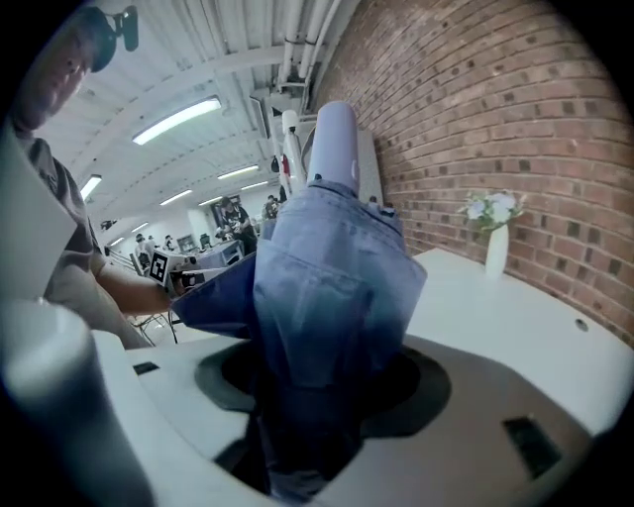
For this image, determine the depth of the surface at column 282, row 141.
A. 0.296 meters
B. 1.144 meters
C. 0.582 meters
B. 1.144 meters
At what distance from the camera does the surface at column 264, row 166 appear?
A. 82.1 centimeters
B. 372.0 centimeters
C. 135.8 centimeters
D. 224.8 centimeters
B. 372.0 centimeters
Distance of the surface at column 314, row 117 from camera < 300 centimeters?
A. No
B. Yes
B. Yes
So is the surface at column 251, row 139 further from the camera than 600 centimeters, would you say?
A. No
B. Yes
A. No
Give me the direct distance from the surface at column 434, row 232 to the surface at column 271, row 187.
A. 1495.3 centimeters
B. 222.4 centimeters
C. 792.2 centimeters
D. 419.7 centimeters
D. 419.7 centimeters
